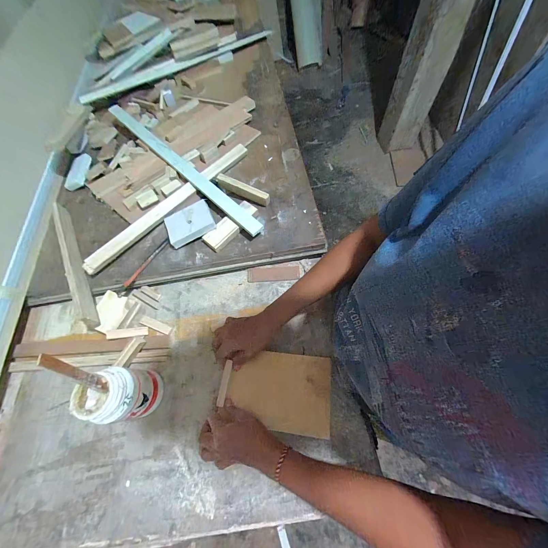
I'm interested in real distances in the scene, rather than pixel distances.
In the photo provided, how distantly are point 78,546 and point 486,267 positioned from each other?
2.175 ft

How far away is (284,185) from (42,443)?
0.709 meters

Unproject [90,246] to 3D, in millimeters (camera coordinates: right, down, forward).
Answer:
(-431, -64, 567)

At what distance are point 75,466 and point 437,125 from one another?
8.926ft

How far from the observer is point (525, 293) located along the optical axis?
170 mm

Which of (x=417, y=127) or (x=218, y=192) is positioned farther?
(x=417, y=127)

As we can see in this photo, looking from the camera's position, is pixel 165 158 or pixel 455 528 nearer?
pixel 455 528

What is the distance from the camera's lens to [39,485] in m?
0.415

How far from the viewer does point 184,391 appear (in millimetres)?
461

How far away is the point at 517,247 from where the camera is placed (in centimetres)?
17.2

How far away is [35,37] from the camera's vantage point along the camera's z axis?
2.846ft

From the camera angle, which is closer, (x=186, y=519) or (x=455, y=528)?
(x=455, y=528)

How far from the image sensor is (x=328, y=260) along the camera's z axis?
390mm

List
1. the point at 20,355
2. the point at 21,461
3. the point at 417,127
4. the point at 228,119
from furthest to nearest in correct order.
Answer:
1. the point at 417,127
2. the point at 228,119
3. the point at 20,355
4. the point at 21,461

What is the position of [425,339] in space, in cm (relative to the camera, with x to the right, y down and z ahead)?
(13.8, 6.0, 22.0)

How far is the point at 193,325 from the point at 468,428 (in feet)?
1.502

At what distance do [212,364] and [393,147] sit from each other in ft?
6.790

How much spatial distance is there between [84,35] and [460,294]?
144.3cm

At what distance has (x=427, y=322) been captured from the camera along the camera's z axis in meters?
0.220

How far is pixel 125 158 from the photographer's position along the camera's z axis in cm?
63.9

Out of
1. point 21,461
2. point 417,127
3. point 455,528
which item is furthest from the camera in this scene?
point 417,127

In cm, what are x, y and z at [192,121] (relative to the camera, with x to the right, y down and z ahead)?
(-22.7, -42.6, 67.2)

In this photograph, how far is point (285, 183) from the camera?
0.590 metres
